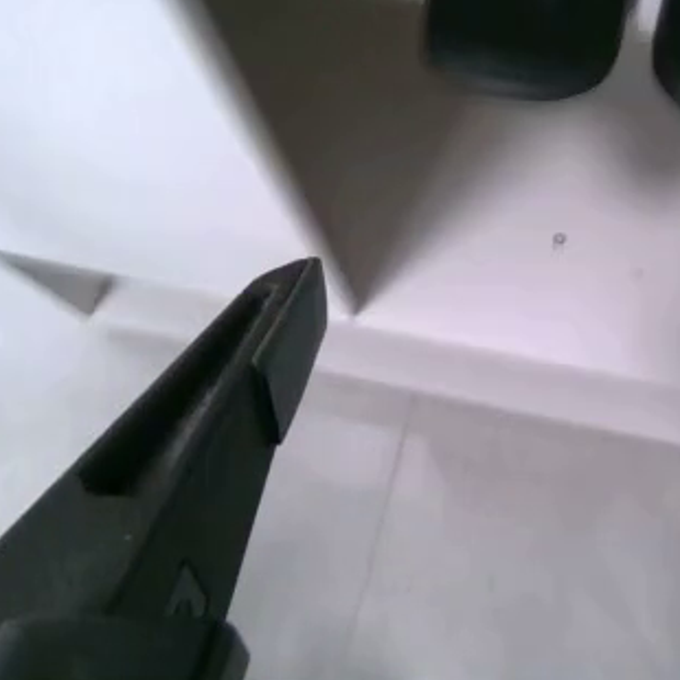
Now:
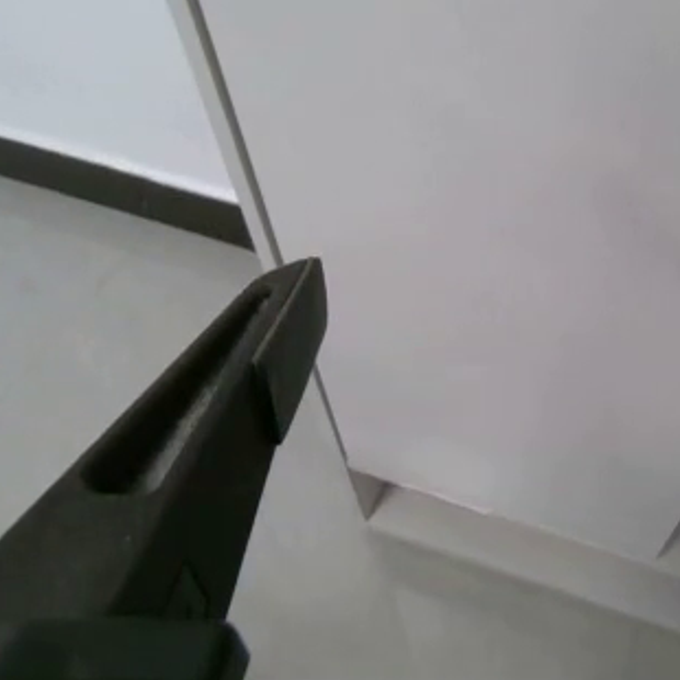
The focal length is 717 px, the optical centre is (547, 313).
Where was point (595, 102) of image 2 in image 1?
out of view
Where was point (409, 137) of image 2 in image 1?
out of view
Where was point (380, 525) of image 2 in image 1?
[103, 320]
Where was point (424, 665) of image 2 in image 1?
hidden
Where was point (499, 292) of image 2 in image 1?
out of view
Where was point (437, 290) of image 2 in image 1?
out of view
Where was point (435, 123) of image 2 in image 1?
out of view
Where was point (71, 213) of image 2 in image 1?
out of view
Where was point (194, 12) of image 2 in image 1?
out of view
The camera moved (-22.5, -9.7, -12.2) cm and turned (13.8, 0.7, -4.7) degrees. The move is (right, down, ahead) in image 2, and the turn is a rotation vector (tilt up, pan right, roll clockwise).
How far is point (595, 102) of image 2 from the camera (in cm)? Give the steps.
In image 1: out of view, so can't triangulate
Depth ≈ 27.1 cm
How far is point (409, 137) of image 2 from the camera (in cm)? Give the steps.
In image 1: out of view, so can't triangulate
Depth ≈ 30.8 cm
